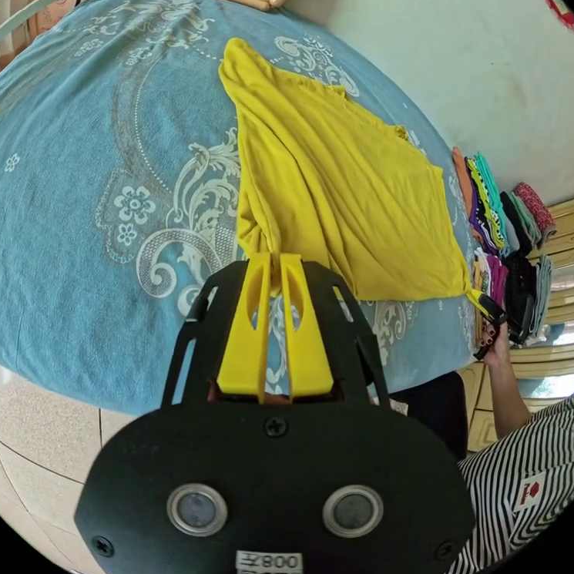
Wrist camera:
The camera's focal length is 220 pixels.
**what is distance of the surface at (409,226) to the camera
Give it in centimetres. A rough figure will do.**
50

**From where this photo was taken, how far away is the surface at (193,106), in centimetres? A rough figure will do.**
25

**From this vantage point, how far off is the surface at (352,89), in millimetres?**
481

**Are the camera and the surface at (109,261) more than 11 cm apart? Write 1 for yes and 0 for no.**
1

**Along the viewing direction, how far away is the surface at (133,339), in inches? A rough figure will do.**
8

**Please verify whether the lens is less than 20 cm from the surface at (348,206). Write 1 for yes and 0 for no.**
0

